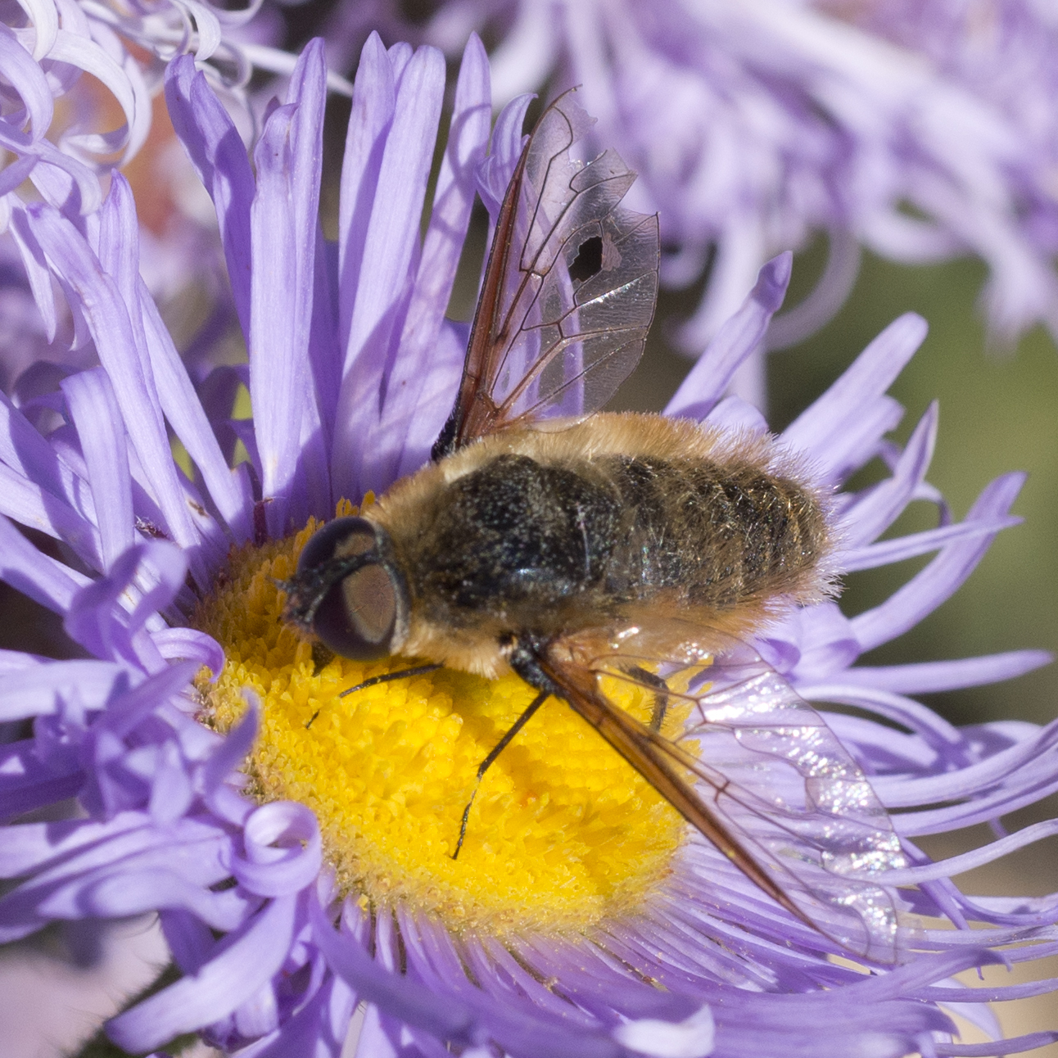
How far would I have to move to get from the bee fly at (616,557) to the purple petal at (386,264) in a straight line? -> 10 millimetres
Tell me the distance from the viewpoint to the bee fly. -> 45 millimetres
At what distance from the camera does the purple petal at (386,264) appear? -> 50 millimetres
The flower disc floret — depth? -> 45 millimetres
How far back from the lens is pixel (373,780)? -> 45 millimetres
